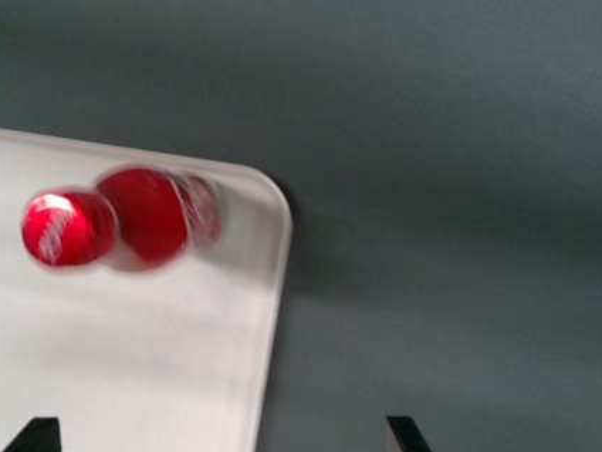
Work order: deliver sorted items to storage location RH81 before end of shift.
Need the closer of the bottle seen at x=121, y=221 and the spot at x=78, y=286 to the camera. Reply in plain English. In the depth comparison of the bottle seen at x=121, y=221 and the spot at x=78, y=286, the closer one is the bottle seen at x=121, y=221.
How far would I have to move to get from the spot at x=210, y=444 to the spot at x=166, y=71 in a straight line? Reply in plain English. distance from the spot at x=210, y=444 to the spot at x=166, y=71 is roughly 25.5 cm
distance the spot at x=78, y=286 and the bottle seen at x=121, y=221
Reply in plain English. The distance of the spot at x=78, y=286 from the bottle seen at x=121, y=221 is about 16.2 cm.
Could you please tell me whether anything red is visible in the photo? Yes, there is something shiny and red in view.
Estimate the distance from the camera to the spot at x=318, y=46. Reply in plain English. From the look of it, the spot at x=318, y=46 is 36.0 cm from the camera.
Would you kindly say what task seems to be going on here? The gripper seems to be moving near a tray, perhaps to pick up or put down an item, though the photo alone doesn't make this certain.
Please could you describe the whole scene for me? A white tray with a rounded corner lies on a plain dark grey surface, and a blurry, shiny red item with white markings and a paler end rests in it. Two dark gripper tips show at the bottom edge. The rest of the surface is empty.
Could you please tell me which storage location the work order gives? Location RH81
